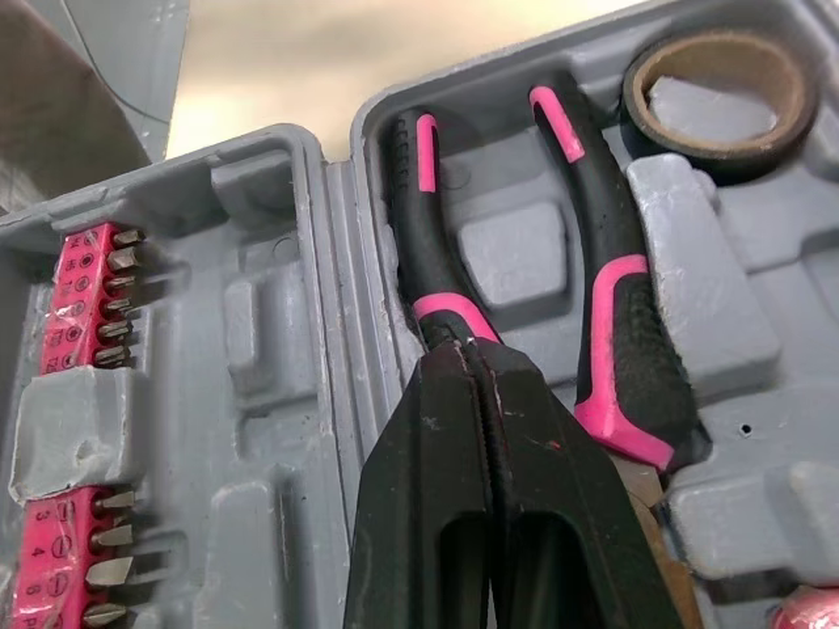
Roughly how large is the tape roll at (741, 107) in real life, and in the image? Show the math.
Actual size ~ 4.3 cm
Edge pixels: (642, 53), (800, 140)
Apparent size = sqrt((800 - 642)**2 + (140 - 53)**2) = 180 px
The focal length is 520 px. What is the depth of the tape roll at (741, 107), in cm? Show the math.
Depth = focal length * actual size / apparent size = 520 * 4.3 / 180 = 12.4 cm
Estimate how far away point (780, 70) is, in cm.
12.2
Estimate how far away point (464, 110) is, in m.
0.138
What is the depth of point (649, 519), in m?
0.090
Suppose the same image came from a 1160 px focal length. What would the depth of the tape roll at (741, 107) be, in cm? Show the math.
Depth = focal length * actual size / apparent size = 1160 * 4.3 / 180 = 27.7 cm
